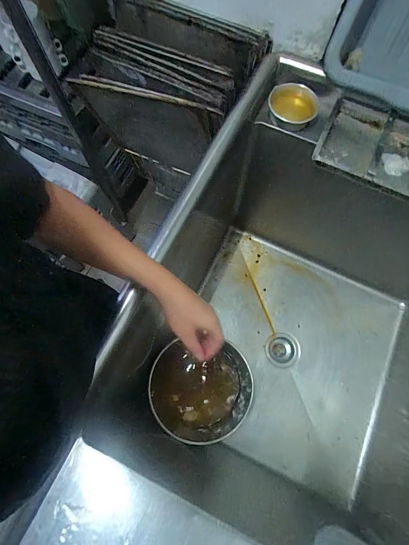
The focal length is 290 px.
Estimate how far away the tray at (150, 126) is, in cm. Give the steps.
Endpoints: (69, 80), (214, 135)
True size: about 39.4 cm
Size in pixels = sqrt((214 - 69)^2 + (135 - 80)^2) = 155 px
Distance from the camera = focal length * true size / size in pixels = 290 * 39.4 / 155 = 73.7 cm
